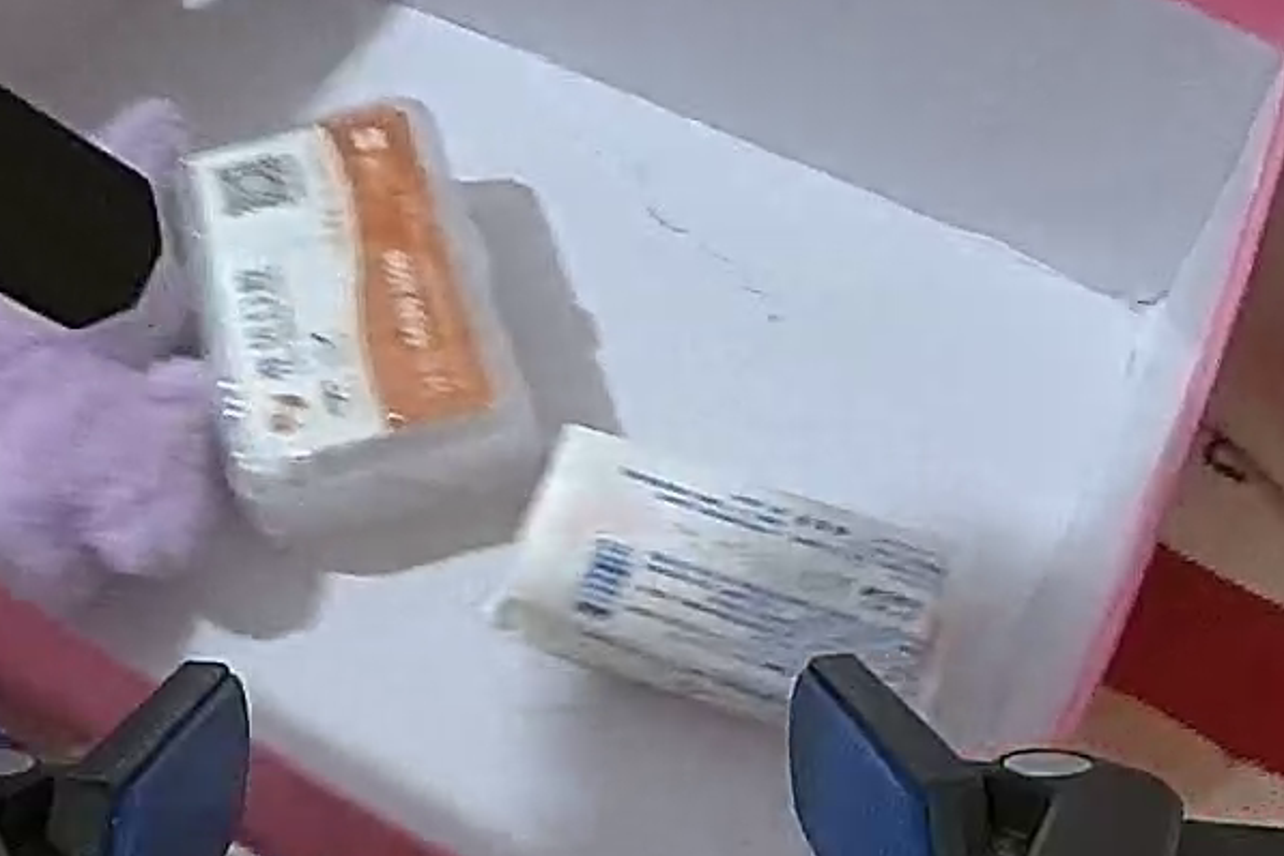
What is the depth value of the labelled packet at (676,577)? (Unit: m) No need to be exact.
About 0.30 meters

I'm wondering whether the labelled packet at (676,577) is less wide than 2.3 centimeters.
No

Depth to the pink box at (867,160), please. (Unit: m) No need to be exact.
About 0.36 meters

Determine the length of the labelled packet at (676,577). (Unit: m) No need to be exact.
About 0.08 meters

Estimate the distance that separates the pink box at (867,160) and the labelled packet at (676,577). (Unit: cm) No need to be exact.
About 12 centimeters

